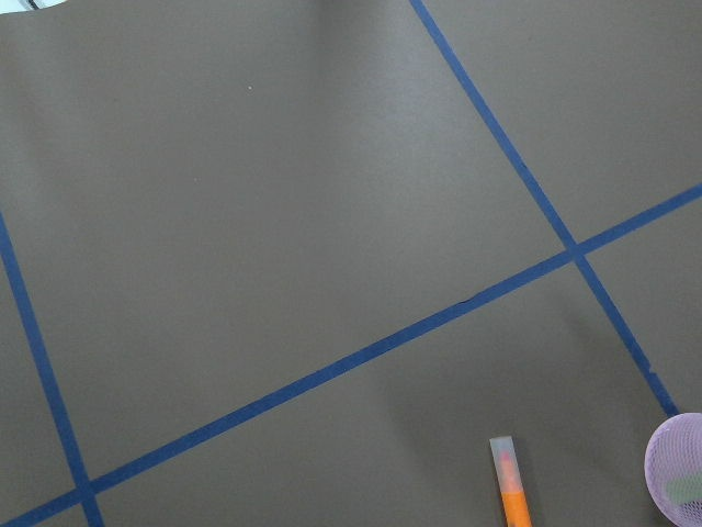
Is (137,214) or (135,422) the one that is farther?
(137,214)

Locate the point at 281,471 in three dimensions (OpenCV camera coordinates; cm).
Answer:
(-4.9, 14.6, 36.1)

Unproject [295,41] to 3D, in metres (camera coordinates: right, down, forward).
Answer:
(-0.049, -0.197, 0.446)

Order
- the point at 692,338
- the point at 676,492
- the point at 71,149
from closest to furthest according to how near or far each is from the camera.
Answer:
the point at 676,492 → the point at 692,338 → the point at 71,149

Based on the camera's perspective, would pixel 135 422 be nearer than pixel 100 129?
Yes

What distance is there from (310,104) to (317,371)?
22.2 cm

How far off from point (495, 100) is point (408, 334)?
0.215 m

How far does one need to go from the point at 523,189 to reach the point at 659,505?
249 mm

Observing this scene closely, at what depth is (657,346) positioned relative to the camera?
386 millimetres

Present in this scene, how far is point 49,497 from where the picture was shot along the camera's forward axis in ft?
1.162

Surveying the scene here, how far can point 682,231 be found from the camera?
40.9cm

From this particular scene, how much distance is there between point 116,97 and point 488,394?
0.386 m

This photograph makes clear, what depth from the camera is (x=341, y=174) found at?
417mm

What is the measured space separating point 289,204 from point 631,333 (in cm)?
28.3

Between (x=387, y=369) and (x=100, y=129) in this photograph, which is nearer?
(x=387, y=369)

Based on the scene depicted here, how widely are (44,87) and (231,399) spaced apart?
1.016 ft

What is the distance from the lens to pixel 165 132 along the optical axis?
1.388ft

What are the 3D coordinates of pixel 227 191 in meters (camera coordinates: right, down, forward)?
(-0.100, -0.060, 0.411)

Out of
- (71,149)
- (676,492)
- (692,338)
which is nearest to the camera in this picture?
(676,492)

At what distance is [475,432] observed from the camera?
36.9 centimetres

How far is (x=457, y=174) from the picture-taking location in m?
0.418

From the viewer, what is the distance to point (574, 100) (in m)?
0.436

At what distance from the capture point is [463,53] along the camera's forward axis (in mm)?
446
